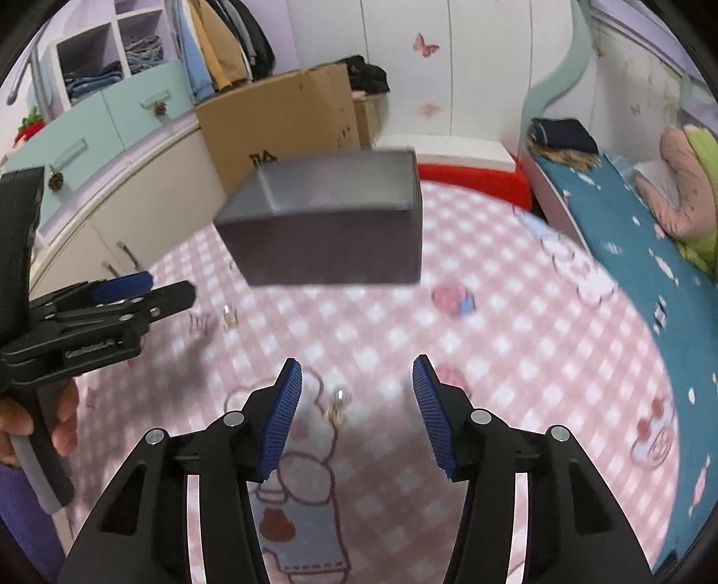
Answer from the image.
Range to point x=183, y=220?
Seen from the camera, point x=183, y=220 lies at a depth of 29.9 in.
Which is closer to the camera if you compare point x=381, y=190 and point x=337, y=419?
When point x=381, y=190 and point x=337, y=419 are compared by distance to the camera, the closer is point x=337, y=419.
Give the depth of point x=488, y=240 relative to the camera.
Point x=488, y=240 is at a depth of 8.6 in.
Tell me the distance between point x=381, y=190 and point x=363, y=394.
Between point x=381, y=190 and point x=363, y=394, the distance is 6.9 in.
Could you check if point x=297, y=223 is closer to the camera than 13 in?
yes
What is the distance between the camera and point x=363, y=394?
Point x=363, y=394 is at a depth of 6.0 in.
Determine the distance from point x=416, y=264 to point x=183, y=220.
In the real scene, point x=416, y=264 and point x=183, y=220 are separated by 34.0 in, point to point.
